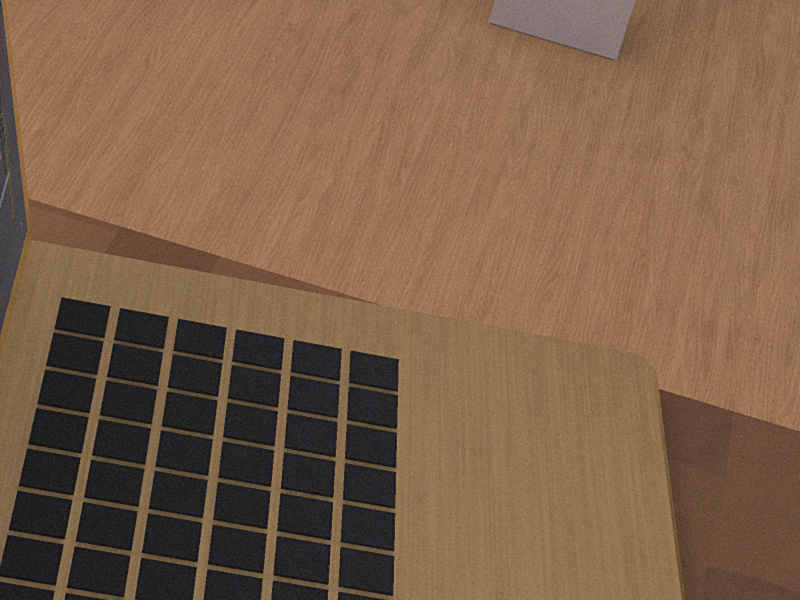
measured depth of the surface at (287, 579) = 0.65 metres
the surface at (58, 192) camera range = 2.01 metres
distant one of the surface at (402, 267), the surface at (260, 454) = the surface at (402, 267)
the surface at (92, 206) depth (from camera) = 2.00 metres
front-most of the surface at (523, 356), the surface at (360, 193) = the surface at (523, 356)
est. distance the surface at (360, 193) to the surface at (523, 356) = 1.36 metres
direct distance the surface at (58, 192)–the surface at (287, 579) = 1.39 metres
